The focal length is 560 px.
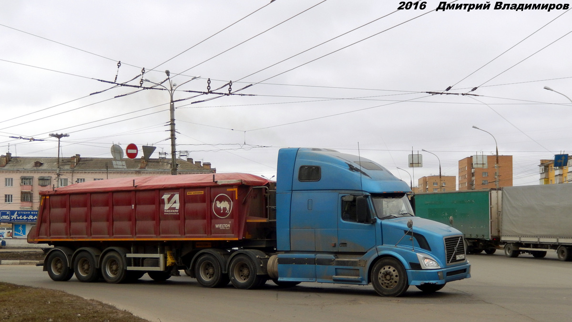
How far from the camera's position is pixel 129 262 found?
55.9 feet

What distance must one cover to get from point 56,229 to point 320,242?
31.2 ft

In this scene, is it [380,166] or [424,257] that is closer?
[424,257]

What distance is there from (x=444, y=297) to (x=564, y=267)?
12538 mm

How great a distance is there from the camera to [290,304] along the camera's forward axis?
12125mm

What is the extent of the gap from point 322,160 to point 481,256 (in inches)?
766

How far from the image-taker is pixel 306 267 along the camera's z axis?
14.0 meters

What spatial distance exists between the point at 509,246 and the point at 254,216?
18.9 metres

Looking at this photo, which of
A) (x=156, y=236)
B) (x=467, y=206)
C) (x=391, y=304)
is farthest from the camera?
(x=467, y=206)

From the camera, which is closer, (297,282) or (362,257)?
(362,257)

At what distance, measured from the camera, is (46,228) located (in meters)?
18.6

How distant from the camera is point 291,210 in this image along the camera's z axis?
1449 cm

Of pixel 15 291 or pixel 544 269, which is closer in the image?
pixel 15 291

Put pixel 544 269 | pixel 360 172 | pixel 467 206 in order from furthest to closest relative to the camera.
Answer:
pixel 467 206 > pixel 544 269 > pixel 360 172

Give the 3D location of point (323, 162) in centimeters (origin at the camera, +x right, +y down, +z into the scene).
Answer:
(96, 3, 1421)

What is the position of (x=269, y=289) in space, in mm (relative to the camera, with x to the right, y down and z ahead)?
(-447, 3495, 15273)

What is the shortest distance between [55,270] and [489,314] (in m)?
14.2

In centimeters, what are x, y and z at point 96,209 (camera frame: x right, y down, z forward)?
(-593, 153, 1756)

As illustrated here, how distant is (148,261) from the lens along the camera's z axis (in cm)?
1672

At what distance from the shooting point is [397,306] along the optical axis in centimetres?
1134

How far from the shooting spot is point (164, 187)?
1620 cm

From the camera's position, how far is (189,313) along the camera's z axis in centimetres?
1100

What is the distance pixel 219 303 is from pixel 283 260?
2.51 meters
